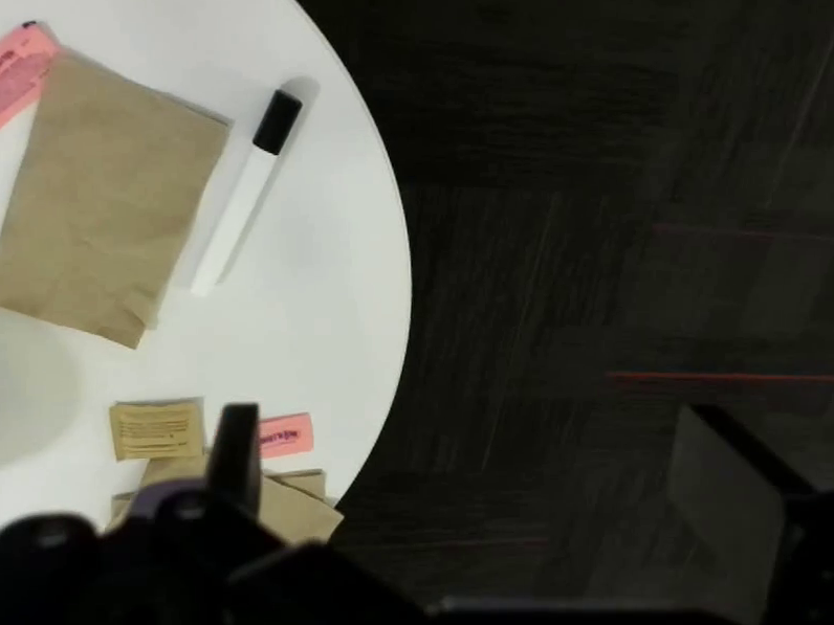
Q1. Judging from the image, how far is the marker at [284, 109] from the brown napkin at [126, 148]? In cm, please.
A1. 9.9

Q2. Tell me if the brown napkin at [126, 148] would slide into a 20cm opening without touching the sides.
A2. Yes.

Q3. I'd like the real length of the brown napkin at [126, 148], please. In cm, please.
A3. 16.2

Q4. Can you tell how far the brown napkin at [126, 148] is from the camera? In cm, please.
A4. 46.6

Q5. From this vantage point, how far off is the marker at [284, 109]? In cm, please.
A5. 46.0

